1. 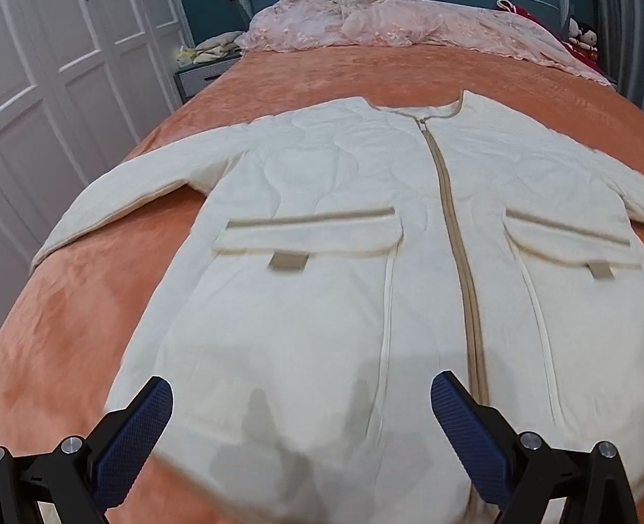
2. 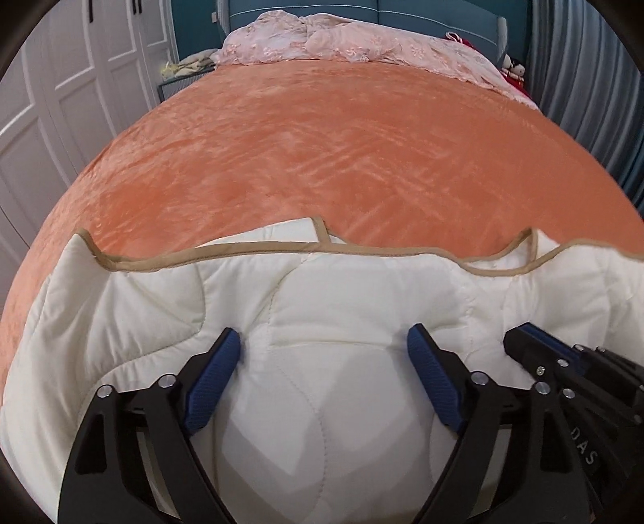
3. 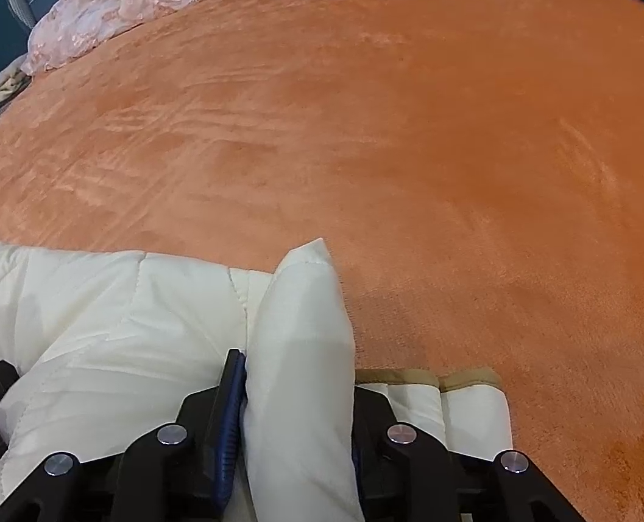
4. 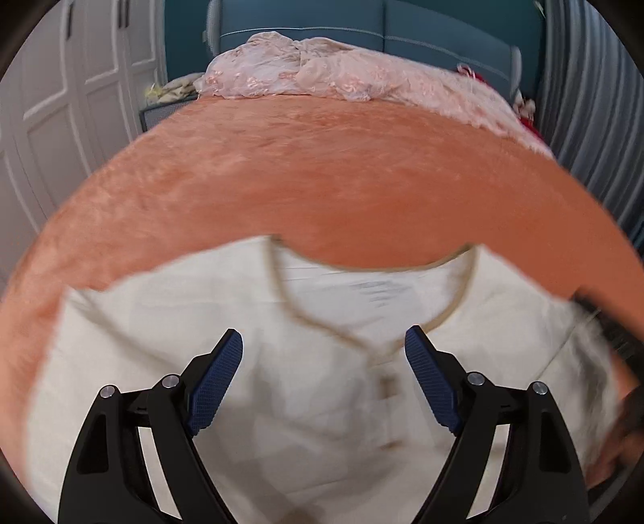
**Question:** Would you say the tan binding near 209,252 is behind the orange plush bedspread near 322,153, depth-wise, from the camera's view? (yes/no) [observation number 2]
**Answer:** no

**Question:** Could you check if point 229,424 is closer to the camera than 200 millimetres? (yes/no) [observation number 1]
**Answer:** yes

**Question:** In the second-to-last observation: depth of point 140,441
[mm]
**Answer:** 68 millimetres

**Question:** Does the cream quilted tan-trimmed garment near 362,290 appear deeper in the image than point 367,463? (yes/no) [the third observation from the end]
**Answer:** yes

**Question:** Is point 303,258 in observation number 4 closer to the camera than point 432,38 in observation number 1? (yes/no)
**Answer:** yes

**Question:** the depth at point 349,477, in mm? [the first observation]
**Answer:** 126 millimetres

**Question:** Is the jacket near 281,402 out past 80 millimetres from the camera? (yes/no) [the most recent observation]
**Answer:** yes

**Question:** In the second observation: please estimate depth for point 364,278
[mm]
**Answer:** 123 millimetres

